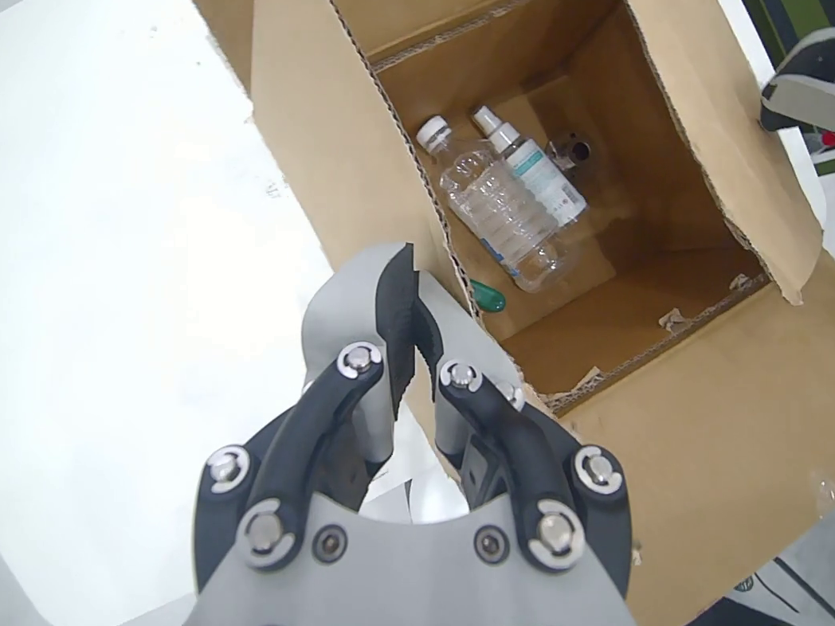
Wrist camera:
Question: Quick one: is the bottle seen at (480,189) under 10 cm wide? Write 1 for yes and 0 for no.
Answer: 1

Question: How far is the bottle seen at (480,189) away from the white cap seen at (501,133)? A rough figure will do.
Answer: 6 cm.

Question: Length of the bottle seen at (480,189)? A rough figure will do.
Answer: 18 cm.

